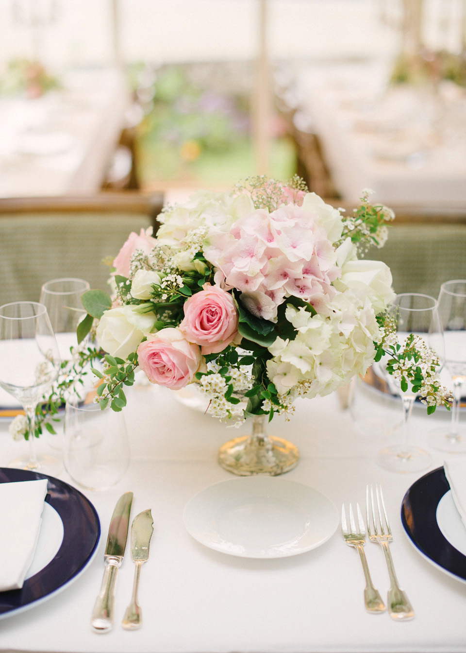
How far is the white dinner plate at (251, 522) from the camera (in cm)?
89.0
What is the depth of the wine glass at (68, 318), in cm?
123.7
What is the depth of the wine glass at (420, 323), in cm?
104.7
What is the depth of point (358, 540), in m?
0.838
